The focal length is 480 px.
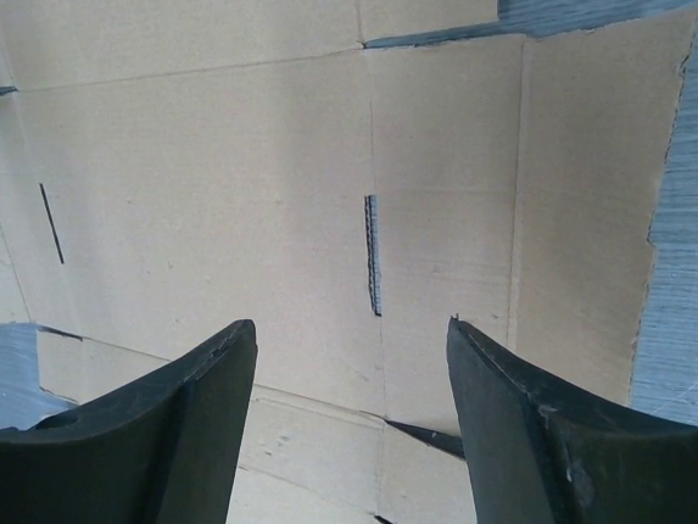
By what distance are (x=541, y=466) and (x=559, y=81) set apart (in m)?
0.142

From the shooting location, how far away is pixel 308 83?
21.5 cm

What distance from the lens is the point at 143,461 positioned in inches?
2.86

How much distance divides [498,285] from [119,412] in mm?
161

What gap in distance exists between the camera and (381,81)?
19.9cm

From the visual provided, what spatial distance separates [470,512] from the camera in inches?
9.72

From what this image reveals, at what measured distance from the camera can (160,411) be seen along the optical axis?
0.262 feet

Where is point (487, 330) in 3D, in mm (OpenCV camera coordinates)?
(62, 31, 211)

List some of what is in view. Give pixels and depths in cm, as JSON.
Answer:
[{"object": "sheet", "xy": [239, 178], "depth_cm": 25.0}]

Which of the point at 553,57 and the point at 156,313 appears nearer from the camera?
the point at 553,57

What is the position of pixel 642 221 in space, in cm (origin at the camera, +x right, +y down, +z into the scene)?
(10.6, -1.5, 17.0)

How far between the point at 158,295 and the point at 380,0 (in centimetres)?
22.2

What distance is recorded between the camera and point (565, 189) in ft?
0.587

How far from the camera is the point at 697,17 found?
0.480 ft

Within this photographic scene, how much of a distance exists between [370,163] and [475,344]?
0.381 feet

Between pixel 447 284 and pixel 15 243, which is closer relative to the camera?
pixel 447 284

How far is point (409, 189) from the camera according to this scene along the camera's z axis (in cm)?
20.8

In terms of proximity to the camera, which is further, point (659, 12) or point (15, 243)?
point (15, 243)
